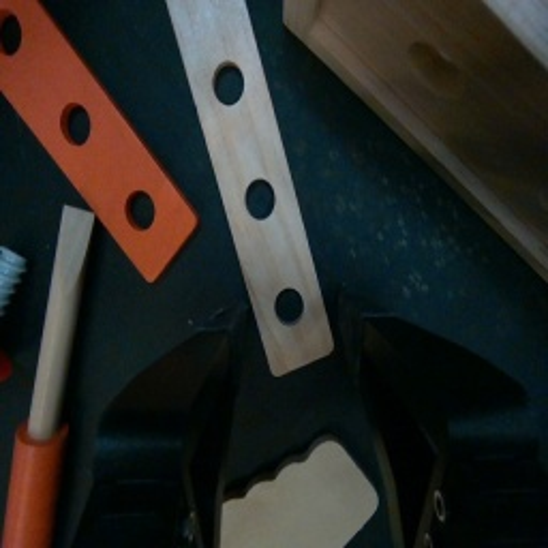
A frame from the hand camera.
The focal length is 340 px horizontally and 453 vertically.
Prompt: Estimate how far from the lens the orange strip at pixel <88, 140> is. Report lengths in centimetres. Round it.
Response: 13 centimeters

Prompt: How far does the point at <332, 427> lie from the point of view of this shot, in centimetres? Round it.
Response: 15 centimeters

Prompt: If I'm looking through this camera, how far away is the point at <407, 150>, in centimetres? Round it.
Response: 14 centimeters

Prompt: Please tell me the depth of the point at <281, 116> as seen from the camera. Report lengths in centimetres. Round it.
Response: 13 centimeters

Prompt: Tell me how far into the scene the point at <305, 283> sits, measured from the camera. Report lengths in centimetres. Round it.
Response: 14 centimeters

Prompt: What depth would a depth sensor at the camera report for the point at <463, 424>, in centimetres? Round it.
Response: 7 centimeters

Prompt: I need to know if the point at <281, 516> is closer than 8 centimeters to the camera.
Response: no

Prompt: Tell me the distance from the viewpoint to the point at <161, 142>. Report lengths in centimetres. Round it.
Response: 14 centimeters

